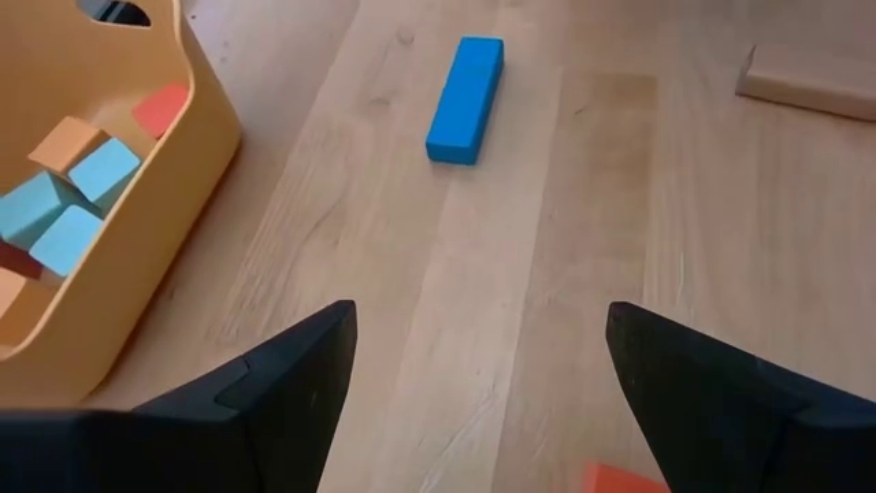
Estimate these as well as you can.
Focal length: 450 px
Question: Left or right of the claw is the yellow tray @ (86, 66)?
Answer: I'd say left.

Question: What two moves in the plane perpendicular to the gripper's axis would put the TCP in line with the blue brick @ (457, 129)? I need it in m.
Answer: It's 0.003 metres left and 0.037 metres up in the gripper's frame.

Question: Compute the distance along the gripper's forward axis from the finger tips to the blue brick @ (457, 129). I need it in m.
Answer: 0.131 metres from the fingertips.

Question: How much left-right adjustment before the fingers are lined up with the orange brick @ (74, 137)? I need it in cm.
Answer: 20.6 centimetres left or so.

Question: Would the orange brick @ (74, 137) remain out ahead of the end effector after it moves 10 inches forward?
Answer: nope

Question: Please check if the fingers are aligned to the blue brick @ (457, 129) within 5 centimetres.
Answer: yep

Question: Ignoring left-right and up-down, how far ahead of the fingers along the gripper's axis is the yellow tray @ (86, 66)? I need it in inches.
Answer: 7.2 inches or so.

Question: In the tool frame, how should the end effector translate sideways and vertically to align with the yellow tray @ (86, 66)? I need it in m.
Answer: Move 0.220 metres left and 0.069 metres up.

